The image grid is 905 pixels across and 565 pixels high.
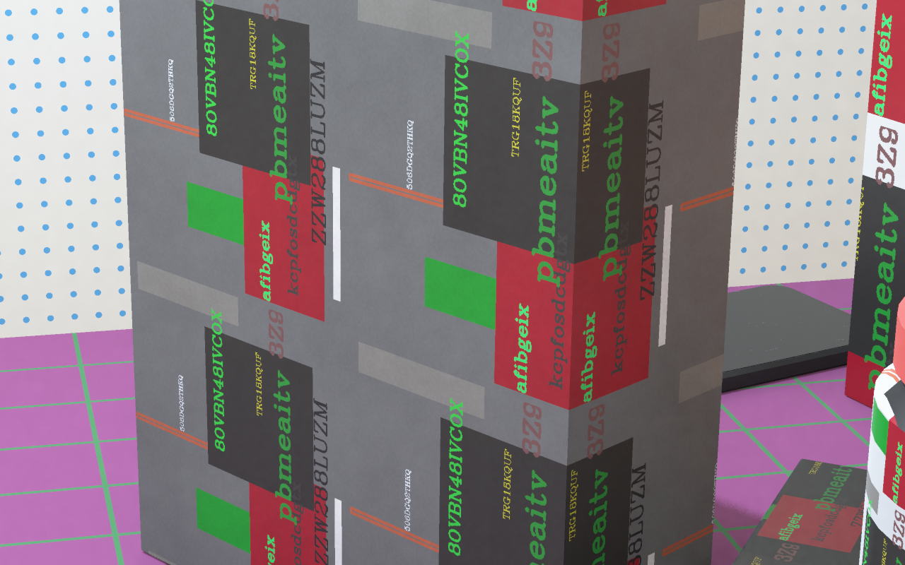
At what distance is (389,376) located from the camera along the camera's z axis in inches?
20.48

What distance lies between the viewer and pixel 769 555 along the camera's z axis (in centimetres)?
53.7

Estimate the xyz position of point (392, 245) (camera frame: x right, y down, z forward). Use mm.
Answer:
(-15, -9, 508)

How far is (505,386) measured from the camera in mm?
491

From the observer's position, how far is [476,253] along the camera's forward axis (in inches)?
19.20

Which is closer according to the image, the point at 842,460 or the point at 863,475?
the point at 863,475

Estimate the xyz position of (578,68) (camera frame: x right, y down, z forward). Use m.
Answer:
(0.028, -0.048, 0.451)

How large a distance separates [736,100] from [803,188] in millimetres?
734

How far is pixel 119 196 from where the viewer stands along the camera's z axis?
1.12m

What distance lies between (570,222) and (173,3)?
0.15 metres

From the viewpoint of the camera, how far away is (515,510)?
498 millimetres

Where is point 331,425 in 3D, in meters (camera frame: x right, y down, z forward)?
(-0.032, 0.038, 0.541)

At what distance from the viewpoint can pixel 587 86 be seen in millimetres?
454

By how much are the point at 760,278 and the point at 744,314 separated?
42.7 cm

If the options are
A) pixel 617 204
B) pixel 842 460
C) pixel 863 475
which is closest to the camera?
pixel 617 204

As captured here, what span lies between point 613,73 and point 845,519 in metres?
0.17

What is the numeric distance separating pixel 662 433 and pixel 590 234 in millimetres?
67

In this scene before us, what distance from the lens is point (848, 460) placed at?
0.69 m

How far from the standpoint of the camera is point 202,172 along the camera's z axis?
55.6cm

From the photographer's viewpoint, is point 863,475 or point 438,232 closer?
point 438,232

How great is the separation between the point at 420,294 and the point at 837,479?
0.15 meters

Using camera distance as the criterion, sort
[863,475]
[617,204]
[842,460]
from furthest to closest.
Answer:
[842,460] > [863,475] > [617,204]
